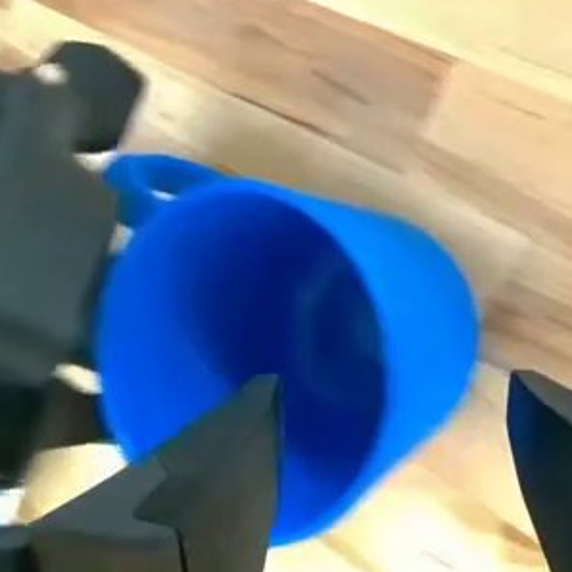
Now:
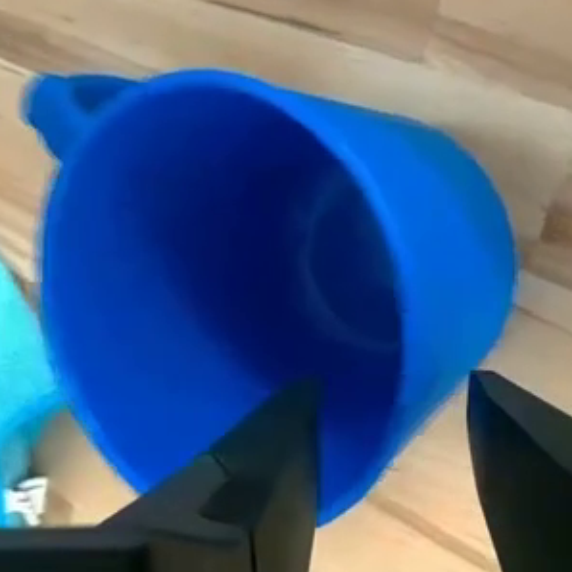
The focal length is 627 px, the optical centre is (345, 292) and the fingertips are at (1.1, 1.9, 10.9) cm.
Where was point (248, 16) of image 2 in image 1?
[264, 112]
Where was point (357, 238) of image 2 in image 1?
[346, 314]
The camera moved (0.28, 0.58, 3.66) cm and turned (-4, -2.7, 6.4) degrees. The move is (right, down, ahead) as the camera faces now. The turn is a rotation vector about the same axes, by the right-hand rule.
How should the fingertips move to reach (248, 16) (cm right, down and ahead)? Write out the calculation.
Same point in image 1: (264, 112)
Lens distortion: small
Corrected for the turn = (264, 112) rotated by (4, 2.7, -6.4) degrees = (270, 74)
Shift in y = 74 - 16 = 58 px
Pixels from centre = 74 - 292 = -218 px
Depth = (focal length × move down - pixels from centre × move ahead) / shift = (627 × 0.58 - (-218) × 3.66) / 58 = (363.66 - (-797.88)) / 58 = 1161.54 / 58 = 20.0 cm
Right of the camera = (x - centre x) × depth / focal length = (248 - 345) × 20.0 / 627 = -3.1 cm
Down from the camera = (y - centre y) × depth / focal length = (16 - 292) × 20.0 / 627 = -8.8 cm
From the fingertips = (right, down, depth) - fingertips = (-3.1, -8.8, 20.0) - (1.1, 1.9, 10.9) = (-4.2, -10.7, 9.1) cm
Between the fingers? no
